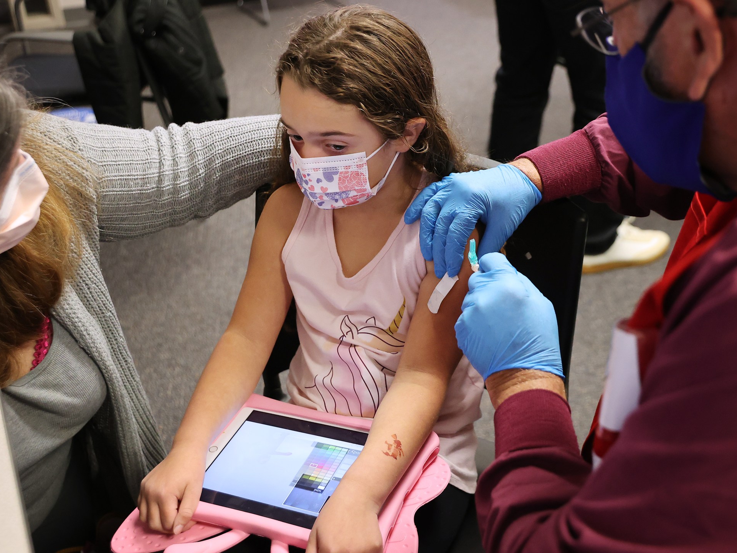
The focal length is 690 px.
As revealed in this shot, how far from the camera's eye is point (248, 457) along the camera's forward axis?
1116 millimetres

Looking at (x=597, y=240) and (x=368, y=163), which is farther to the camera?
(x=597, y=240)

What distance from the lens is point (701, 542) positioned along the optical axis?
51cm

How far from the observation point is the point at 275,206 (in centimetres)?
129

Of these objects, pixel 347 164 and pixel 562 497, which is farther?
pixel 347 164

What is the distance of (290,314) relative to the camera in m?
1.38

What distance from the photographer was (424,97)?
1.17m

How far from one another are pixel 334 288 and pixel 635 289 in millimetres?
1614

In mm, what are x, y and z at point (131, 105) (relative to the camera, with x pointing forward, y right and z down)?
(2328, -794, -573)

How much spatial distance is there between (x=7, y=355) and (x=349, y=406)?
56 centimetres

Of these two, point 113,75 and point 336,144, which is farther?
point 113,75

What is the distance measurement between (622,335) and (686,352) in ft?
0.35

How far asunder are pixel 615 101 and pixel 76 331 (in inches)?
35.8

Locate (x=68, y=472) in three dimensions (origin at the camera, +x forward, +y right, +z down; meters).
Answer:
(1.32, -0.57, 0.37)

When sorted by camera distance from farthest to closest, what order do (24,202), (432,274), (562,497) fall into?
1. (432,274)
2. (24,202)
3. (562,497)

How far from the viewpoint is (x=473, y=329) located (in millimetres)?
947

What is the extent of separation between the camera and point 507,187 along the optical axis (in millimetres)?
1101

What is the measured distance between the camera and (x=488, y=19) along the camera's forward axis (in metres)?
4.74

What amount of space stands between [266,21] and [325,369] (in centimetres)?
426

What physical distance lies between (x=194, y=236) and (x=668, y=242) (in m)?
1.93

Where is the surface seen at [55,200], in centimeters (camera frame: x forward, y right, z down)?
(112, -50, -12)

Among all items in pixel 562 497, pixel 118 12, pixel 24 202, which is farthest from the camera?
pixel 118 12

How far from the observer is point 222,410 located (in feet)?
3.91
